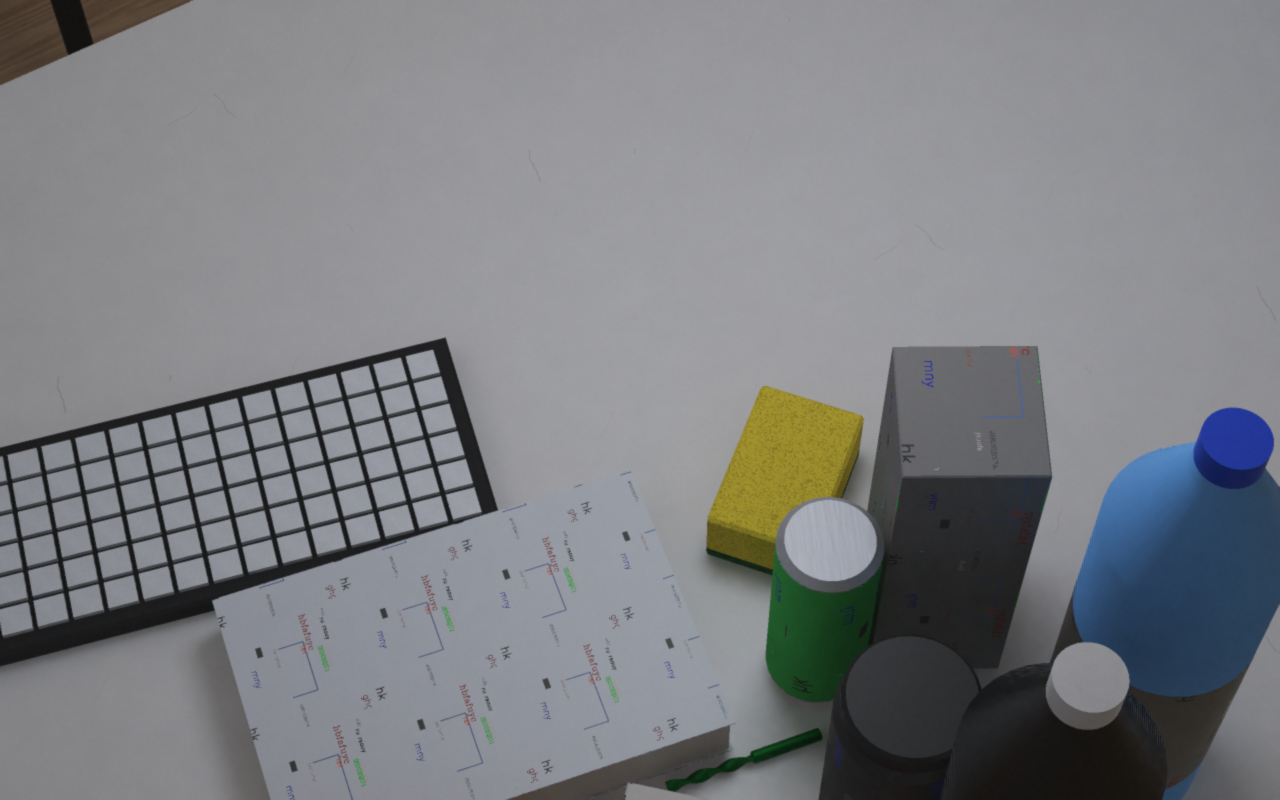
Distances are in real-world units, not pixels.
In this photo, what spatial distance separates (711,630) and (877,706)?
19.9 centimetres

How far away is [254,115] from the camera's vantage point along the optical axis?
57.41 inches

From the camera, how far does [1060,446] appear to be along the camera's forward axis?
132.8 centimetres

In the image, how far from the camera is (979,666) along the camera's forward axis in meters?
1.251

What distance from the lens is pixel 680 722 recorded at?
3.941ft

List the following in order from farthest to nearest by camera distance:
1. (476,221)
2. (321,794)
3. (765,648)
(476,221) > (765,648) > (321,794)

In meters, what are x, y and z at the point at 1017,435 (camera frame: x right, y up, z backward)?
(0.176, -0.017, -1.093)

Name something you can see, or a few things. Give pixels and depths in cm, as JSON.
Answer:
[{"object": "box", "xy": [958, 493], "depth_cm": 109.4}, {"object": "keyboard", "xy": [229, 495], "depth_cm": 129.8}]

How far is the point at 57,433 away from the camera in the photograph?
1.322 m

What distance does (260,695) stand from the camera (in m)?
1.210

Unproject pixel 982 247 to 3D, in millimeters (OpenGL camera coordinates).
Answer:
(204, 91, -1401)

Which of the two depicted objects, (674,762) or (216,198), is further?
(216,198)

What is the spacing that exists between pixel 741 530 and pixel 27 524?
15.37 inches

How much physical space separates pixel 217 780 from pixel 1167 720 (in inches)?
19.11

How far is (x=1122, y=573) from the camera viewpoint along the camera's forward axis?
3.348 ft

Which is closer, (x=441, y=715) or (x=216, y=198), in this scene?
(x=441, y=715)

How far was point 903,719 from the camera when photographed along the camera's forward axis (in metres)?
1.078

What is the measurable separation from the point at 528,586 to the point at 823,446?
18.0cm
